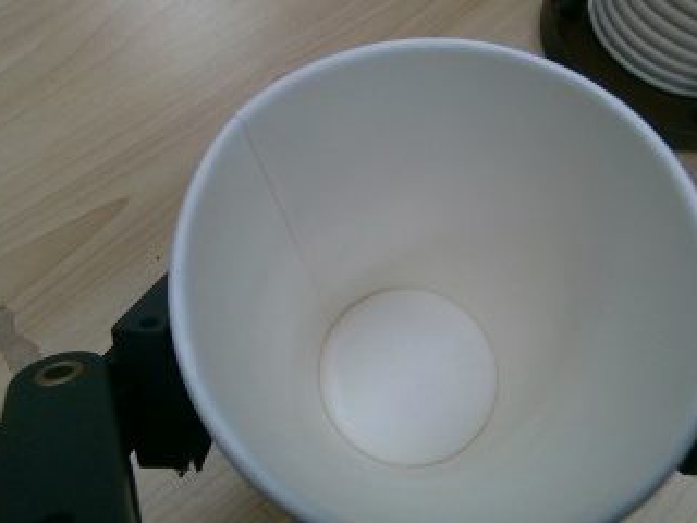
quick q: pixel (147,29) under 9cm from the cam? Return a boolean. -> false
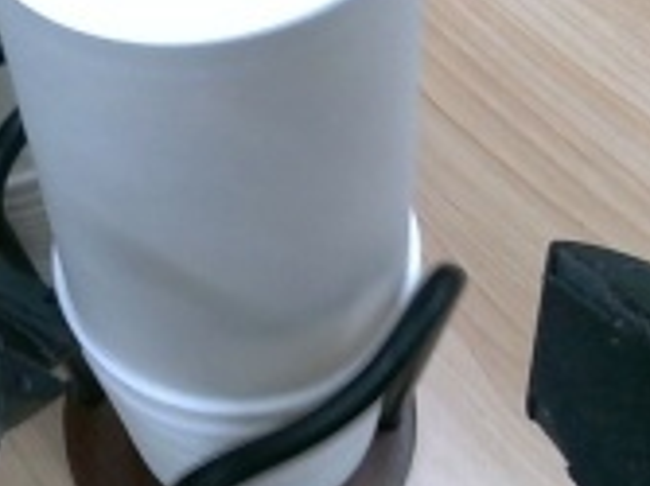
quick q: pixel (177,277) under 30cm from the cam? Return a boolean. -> true
